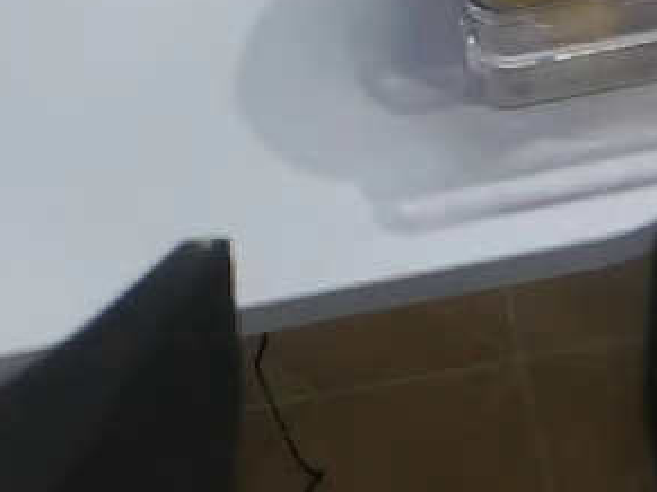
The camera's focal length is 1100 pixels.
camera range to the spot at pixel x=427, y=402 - 44.9 inches.
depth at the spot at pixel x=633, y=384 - 44.0 inches.
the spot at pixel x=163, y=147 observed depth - 12.5 inches.
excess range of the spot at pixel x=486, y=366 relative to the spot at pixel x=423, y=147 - 33.1 inches.
